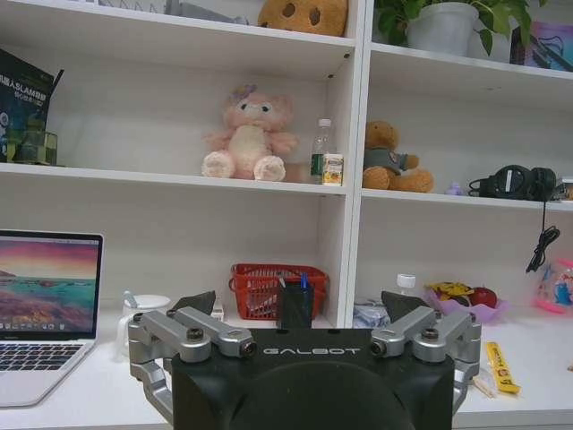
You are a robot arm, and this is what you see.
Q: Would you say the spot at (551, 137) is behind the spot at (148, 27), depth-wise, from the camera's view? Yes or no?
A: Yes
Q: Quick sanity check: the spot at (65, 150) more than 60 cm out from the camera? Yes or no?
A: Yes
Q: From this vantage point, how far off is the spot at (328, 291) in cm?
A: Its depth is about 92.3 cm.
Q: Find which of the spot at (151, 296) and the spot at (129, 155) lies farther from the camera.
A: The spot at (129, 155), by depth.
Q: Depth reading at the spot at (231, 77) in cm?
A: The spot at (231, 77) sits about 100.9 cm away.
